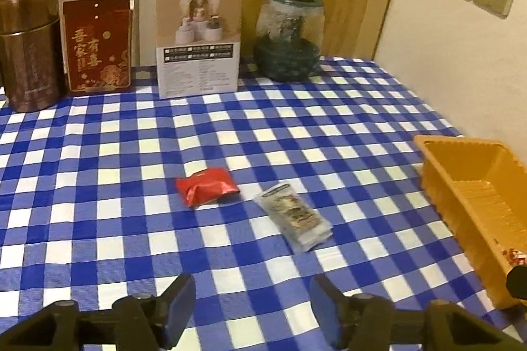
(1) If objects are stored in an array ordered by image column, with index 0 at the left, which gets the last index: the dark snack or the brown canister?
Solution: The dark snack.
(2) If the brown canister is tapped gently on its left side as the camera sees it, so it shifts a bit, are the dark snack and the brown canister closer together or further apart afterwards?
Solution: Closer together.
